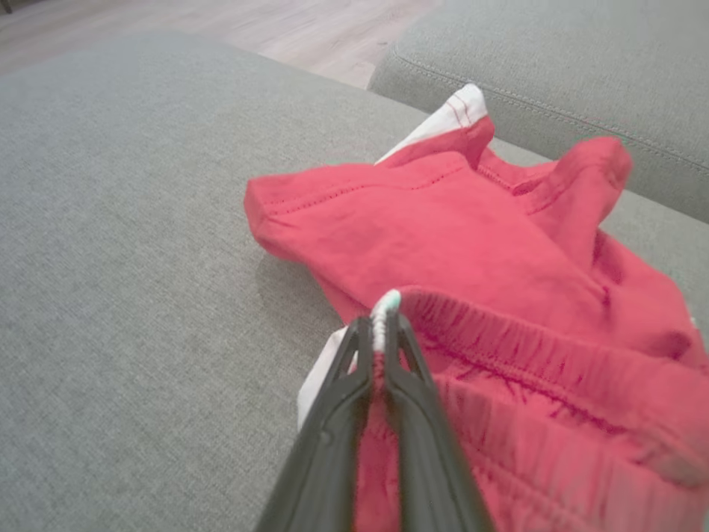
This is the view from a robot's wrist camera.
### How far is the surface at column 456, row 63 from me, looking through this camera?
Roughly 16.4 in.

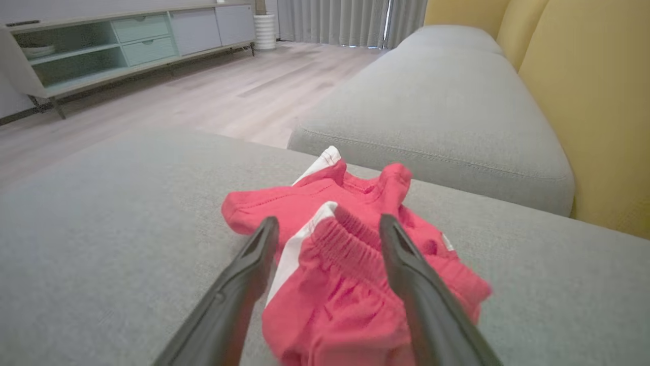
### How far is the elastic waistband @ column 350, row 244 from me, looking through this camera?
Roughly 4.9 in.

